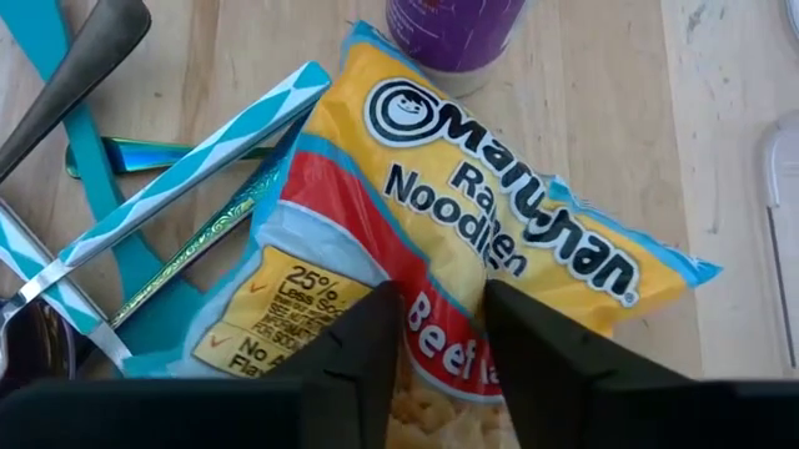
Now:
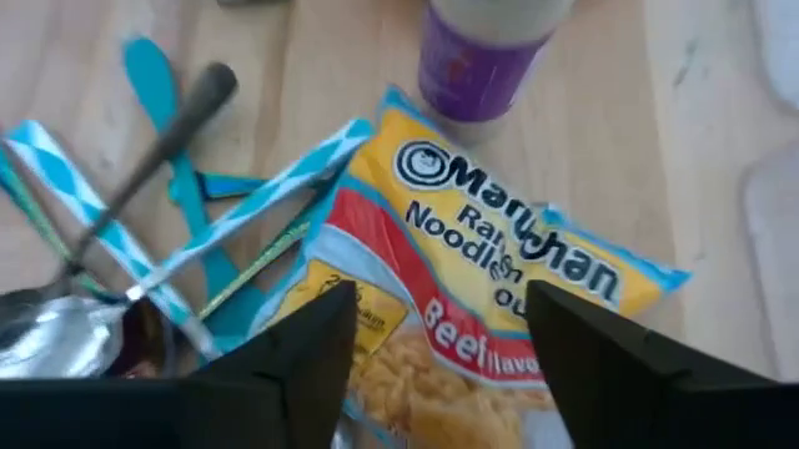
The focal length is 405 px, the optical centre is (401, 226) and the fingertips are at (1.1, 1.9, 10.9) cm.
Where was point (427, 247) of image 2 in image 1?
[412, 226]
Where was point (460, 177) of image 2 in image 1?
[453, 129]
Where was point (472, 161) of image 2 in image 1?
[465, 111]
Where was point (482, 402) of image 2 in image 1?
[470, 426]
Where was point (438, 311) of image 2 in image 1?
[426, 310]
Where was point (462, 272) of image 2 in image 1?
[457, 257]
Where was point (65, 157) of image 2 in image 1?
out of view
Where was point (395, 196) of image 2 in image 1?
[369, 159]
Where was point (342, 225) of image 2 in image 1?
[303, 200]
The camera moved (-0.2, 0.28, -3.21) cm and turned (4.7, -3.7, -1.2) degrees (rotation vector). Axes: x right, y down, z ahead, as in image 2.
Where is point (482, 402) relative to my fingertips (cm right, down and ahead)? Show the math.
Match in image 1: (470, 426)
Lens distortion: small
Without the rotation = (470, 426) rotated by (-4.7, 3.7, 1.2) degrees = (496, 474)
Disparity in y = 474 − 402 = 72 px
Pixels from centre = 474 − 226 = 248 px
Depth = (focal length × move down − pixels from centre × move ahead) / disparity = (405 × 0.28 − 248 × (-3.21)) / 72 = (113.4 − (-796.08)) / 72 = 909.48 / 72 = 12.6 cm
Right of the camera = (x − centre x) × depth / focal length = (482 − 401) × 12.6 / 405 = 2.5 cm
Down from the camera = (y − centre y) × depth / focal length = (402 − 226) × 12.6 / 405 = 5.5 cm
Offset = (right, down, depth) − fingertips = (2.5, 5.5, 12.6) − (1.1, 1.9, 10.9) = (1.4, 3.6, 1.7) cm
If I closed now, would that point be between the fingertips? no
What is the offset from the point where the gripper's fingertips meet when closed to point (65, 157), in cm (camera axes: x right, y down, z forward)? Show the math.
Match in image 1: out of view, so can't triangulate
Estimated depth ≈ 17.3 cm
Right of the camera ≈ -14.6 cm
Down from the camera ≈ -3.0 cm
Offset = (right, down, depth) − fingertips = (-14.6, -3.0, 17.3) − (1.1, 1.9, 10.9) = (-15.7, -4.9, 6.4) cm
If I closed now, would that point be between the fingertips? no
